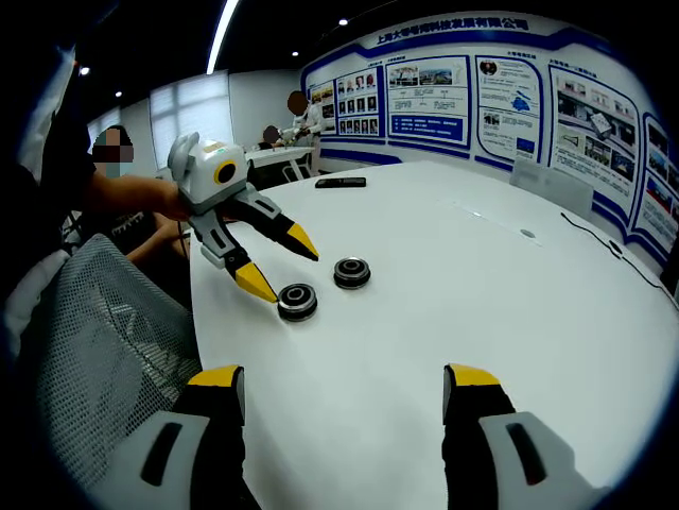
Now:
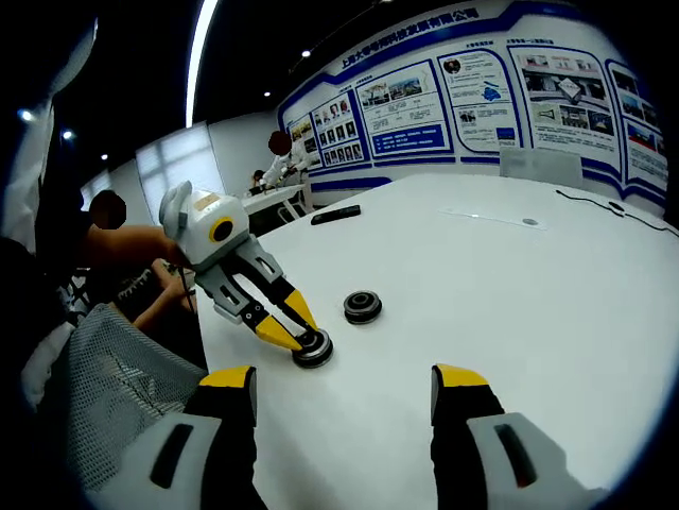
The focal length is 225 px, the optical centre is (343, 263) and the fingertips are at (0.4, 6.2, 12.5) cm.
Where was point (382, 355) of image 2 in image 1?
[364, 322]
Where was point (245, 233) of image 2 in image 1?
[244, 181]
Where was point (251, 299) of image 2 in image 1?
[238, 245]
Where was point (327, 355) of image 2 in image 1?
[310, 311]
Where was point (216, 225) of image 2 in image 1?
[222, 167]
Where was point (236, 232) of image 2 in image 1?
[237, 177]
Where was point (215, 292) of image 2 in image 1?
[205, 234]
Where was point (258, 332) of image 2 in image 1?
[237, 276]
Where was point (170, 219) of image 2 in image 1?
[178, 160]
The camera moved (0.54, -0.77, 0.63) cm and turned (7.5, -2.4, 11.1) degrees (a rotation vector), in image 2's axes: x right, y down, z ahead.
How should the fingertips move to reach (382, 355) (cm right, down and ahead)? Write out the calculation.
Same point in image 1: (364, 322)
Lens distortion: small
Corrected for the turn = (364, 322) rotated by (-7.5, 2.4, -11.1) degrees = (389, 349)
Disparity in x = 389 - 382 = 7 px, too small to triangulate
Depth: about 20.4 cm
Right of the camera: about 3.8 cm
Down from the camera: about 8.9 cm
Offset = (right, down, depth) - fingertips = (3.8, 8.9, 20.4) - (0.4, 6.2, 12.5) = (3.4, 2.7, 7.9) cm
Between the fingers? no
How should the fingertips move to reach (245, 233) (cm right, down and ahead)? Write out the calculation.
Same point in image 1: (244, 181)
Lens distortion: too large to triangulate
Depth: about 22.3 cm
Right of the camera: about -10.5 cm
Down from the camera: about -3.2 cm
Offset = (right, down, depth) - fingertips = (-10.5, -3.2, 22.3) - (0.4, 6.2, 12.5) = (-10.9, -9.4, 9.8) cm
Between the fingers? no
